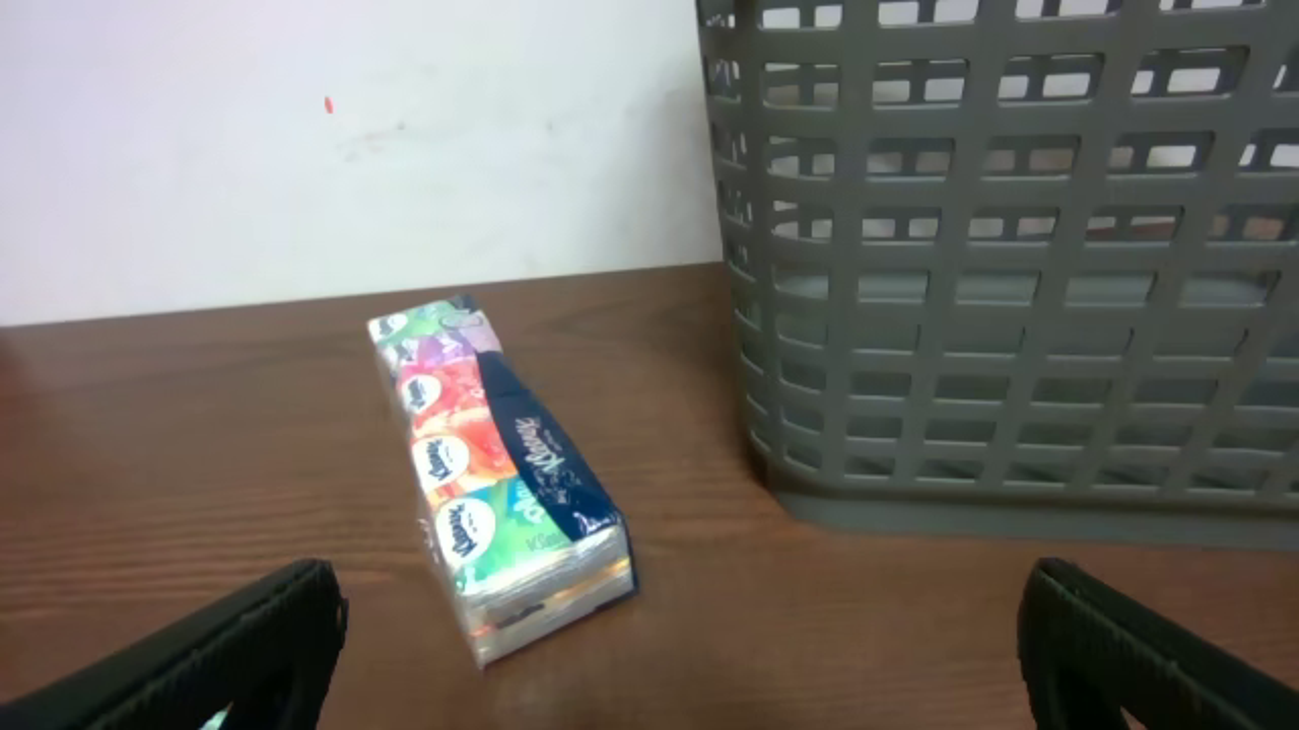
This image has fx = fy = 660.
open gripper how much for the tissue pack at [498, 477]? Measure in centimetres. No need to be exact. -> ~7 centimetres.
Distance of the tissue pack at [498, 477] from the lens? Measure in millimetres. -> ~291 millimetres.
